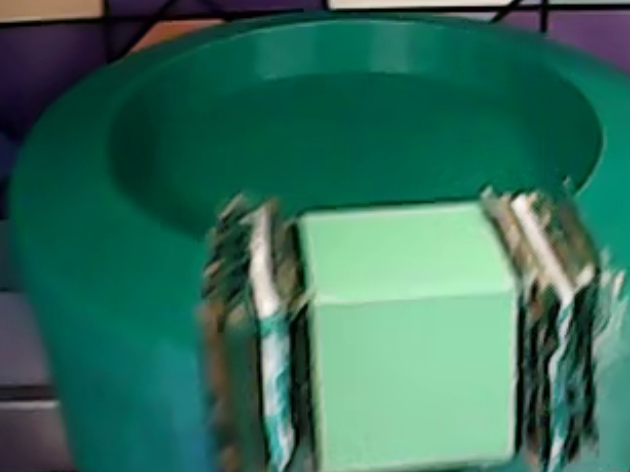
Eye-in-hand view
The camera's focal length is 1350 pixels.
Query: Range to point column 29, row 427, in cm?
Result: 34.9cm
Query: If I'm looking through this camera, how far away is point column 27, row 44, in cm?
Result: 36.3cm
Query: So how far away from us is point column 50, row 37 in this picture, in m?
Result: 0.361m
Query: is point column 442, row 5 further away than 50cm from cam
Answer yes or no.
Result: no
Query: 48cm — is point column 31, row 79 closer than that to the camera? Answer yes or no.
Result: yes
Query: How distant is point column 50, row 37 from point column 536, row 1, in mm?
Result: 129mm
